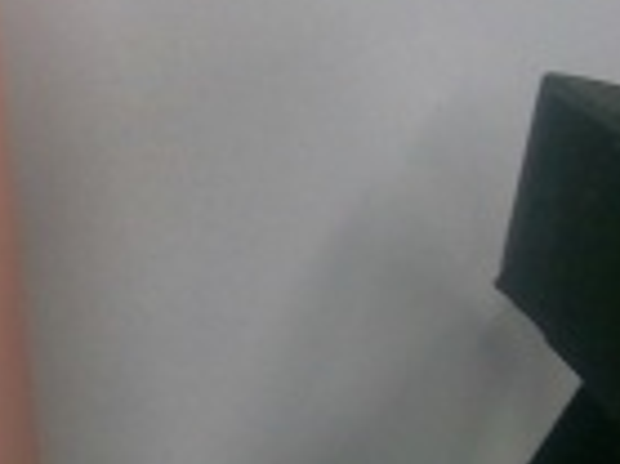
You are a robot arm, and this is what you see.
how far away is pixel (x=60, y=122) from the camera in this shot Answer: 104 millimeters.
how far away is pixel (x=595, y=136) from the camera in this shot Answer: 90 millimeters.
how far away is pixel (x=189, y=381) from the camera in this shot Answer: 99 millimeters.
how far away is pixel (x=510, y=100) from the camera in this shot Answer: 124 millimeters.
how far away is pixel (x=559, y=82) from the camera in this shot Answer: 95 millimeters.
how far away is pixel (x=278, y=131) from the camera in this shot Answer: 112 millimeters.
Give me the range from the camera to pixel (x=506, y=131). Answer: 122 millimeters.
